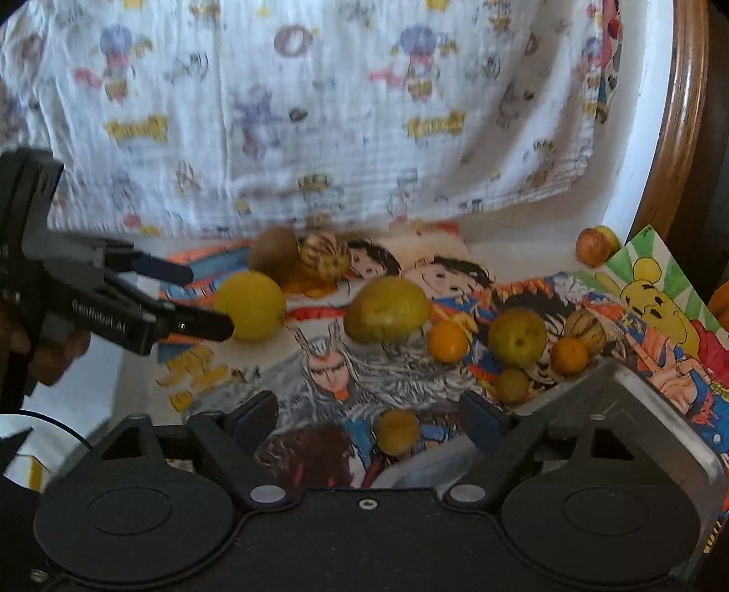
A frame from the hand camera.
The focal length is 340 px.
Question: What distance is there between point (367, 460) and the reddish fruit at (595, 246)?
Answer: About 49.3 cm

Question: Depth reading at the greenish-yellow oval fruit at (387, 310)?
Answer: About 26.0 cm

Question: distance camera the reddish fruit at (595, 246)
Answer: About 45.5 cm

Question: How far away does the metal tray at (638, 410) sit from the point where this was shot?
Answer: About 24.0 cm

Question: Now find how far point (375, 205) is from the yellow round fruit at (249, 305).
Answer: About 19.3 cm

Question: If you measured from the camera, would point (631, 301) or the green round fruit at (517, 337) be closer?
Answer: The green round fruit at (517, 337)

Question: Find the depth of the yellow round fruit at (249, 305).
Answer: About 24.7 cm

